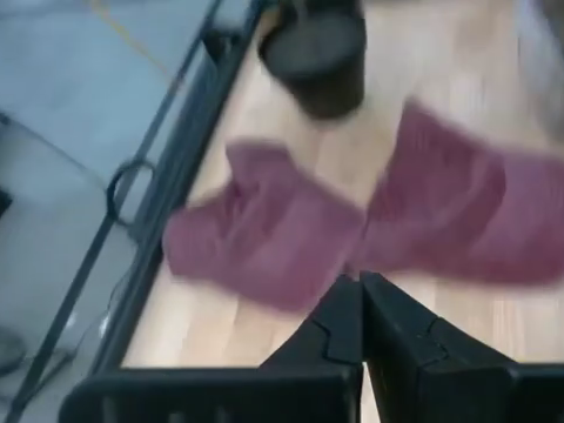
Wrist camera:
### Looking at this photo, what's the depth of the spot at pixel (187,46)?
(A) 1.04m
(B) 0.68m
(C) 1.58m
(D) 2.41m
D

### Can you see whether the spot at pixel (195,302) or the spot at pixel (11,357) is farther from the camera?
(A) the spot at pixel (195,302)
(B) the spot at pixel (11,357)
B

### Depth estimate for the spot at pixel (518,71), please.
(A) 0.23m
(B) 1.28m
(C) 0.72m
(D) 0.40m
D

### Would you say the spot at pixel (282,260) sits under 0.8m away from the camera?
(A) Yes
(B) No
A

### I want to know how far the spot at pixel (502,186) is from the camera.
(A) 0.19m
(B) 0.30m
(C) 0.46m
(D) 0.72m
B

